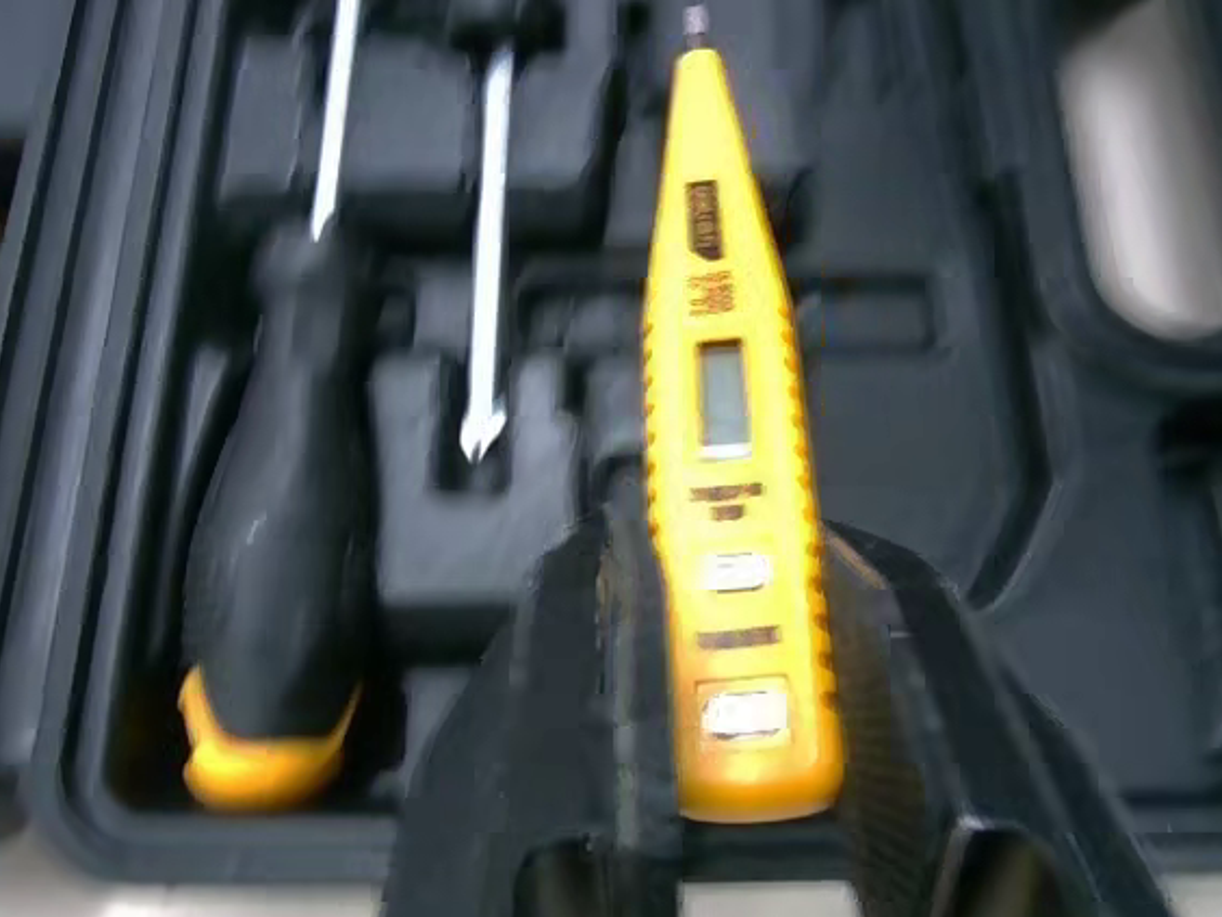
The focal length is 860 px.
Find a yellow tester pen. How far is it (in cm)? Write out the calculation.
Location: (729, 434)
Edges: (647, 423), (802, 406)
Size in pixels = √((802 − 647)² + (423 − 406)²) = 156 px
True size ≈ 1.9 cm
Distance = focal length × true size / size in pixels = 860 × 1.9 / 156 = 10.5 cm
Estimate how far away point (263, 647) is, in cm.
10.7
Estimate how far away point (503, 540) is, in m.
0.118
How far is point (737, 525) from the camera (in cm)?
9.5
